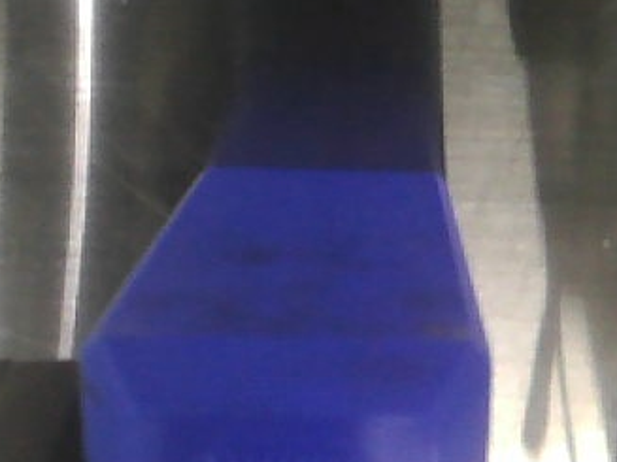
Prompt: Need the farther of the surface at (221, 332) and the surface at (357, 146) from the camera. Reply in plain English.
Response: Ranking the surface at (221, 332) and the surface at (357, 146) by depth, the farther comes out as the surface at (357, 146).

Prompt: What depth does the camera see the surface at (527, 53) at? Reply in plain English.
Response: The camera depth at the surface at (527, 53) is 0.152 m.

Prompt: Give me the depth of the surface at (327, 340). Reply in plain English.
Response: Looking through the camera, the surface at (327, 340) is about 0.100 m away.

